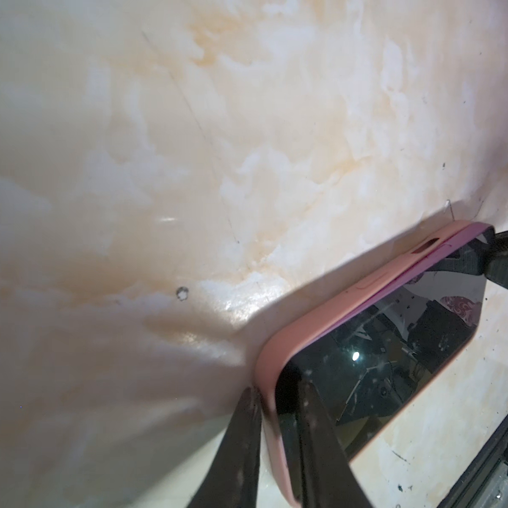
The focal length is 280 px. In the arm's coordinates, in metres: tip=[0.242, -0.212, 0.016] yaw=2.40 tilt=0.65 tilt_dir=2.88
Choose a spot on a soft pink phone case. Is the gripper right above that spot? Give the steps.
Soft pink phone case: at (304, 330)
Where the gripper would land: (274, 406)
Offset right in the image: about 0.012 m
Offset up in the image: about 0.022 m
Image right, in the arm's axes = (cos(yaw), sin(yaw)) = (cos(2.40), sin(2.40)) = (-0.737, 0.675)
Image up, in the arm's axes = (-sin(yaw), cos(yaw)) = (-0.675, -0.737)
Move = offset right * image right + offset up * image up = 0.012 * (-0.737, 0.675) + 0.022 * (-0.675, -0.737) = (-0.024, -0.008) m
New position = tip + move = (0.242, -0.212) + (-0.024, -0.008) = (0.218, -0.220) m
Length of the move = sqrt((-0.024)^2 + (-0.008)^2) = 0.025 m
Lined up (within 0.02 m)? 0.025 >= 0.02, so no
